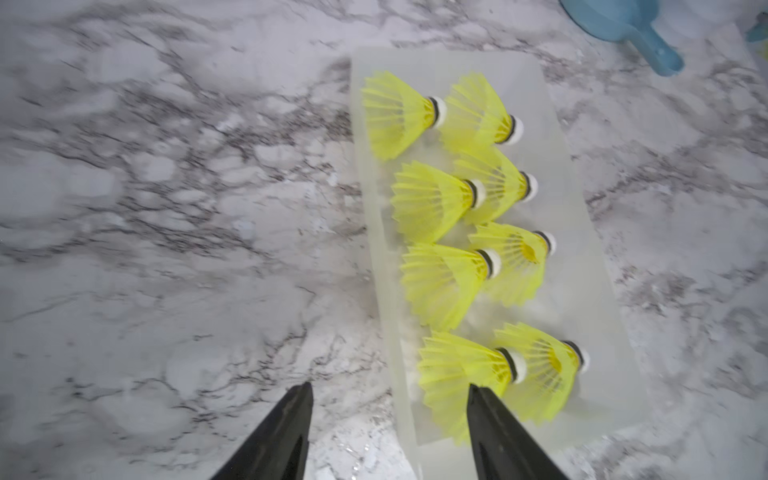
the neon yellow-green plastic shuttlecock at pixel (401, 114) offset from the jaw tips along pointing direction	16.7 centimetres
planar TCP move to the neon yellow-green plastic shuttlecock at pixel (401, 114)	right by 1.1 centimetres; up by 7.8 centimetres
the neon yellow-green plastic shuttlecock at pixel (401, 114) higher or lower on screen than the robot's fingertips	higher
